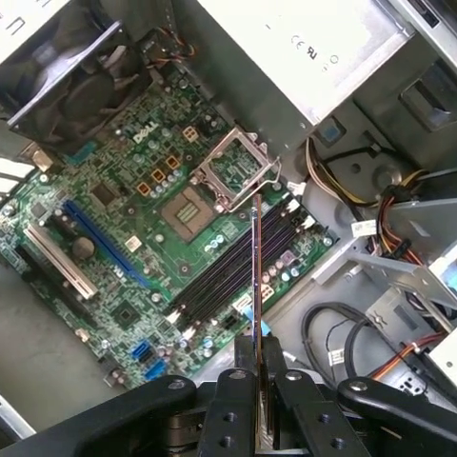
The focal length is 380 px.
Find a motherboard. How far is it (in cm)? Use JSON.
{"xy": [129, 237], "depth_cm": 35.8}
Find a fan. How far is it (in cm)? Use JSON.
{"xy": [79, 71], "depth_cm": 22.7}
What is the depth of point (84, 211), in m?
0.36
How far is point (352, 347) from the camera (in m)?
0.35
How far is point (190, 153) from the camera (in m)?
0.36
